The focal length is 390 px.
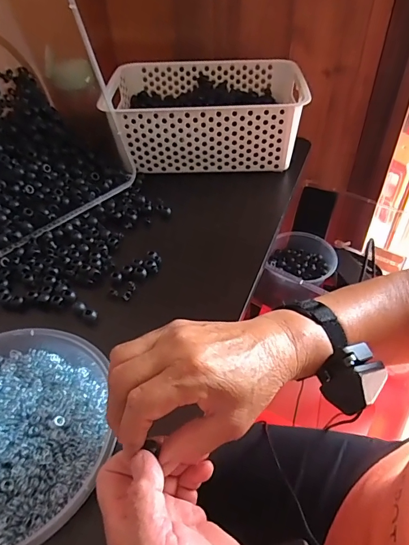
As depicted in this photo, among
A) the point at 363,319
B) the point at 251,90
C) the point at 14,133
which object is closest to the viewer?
the point at 363,319

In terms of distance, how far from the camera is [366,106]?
0.825 metres

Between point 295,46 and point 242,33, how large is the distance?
0.105 meters

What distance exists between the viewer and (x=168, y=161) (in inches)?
24.24

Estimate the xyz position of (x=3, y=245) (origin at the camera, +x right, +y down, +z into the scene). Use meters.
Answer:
(-0.249, -0.033, 0.486)

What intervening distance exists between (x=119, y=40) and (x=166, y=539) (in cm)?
106.9

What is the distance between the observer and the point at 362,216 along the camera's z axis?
0.836m

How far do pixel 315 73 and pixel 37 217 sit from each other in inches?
22.50

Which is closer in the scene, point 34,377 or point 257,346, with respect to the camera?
point 257,346

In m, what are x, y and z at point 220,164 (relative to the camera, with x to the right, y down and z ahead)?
(0.026, -0.171, 0.620)

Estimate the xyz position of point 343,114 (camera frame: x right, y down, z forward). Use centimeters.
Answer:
(29.5, -33.4, 82.5)

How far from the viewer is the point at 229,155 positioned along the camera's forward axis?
0.604m

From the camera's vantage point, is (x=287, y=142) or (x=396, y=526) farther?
(x=287, y=142)

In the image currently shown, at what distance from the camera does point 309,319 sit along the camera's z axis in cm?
30.8

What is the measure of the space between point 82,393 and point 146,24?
2.983ft

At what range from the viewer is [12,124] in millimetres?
558

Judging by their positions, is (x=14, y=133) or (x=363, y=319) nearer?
(x=363, y=319)

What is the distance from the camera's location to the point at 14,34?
0.547 m

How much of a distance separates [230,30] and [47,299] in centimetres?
60.7

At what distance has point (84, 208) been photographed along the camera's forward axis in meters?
0.544

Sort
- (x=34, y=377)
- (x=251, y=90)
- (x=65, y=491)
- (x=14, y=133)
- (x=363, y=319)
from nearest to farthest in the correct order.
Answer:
(x=65, y=491)
(x=363, y=319)
(x=34, y=377)
(x=14, y=133)
(x=251, y=90)

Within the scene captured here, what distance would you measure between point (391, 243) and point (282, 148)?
1.610 ft

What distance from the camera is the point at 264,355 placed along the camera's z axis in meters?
0.267
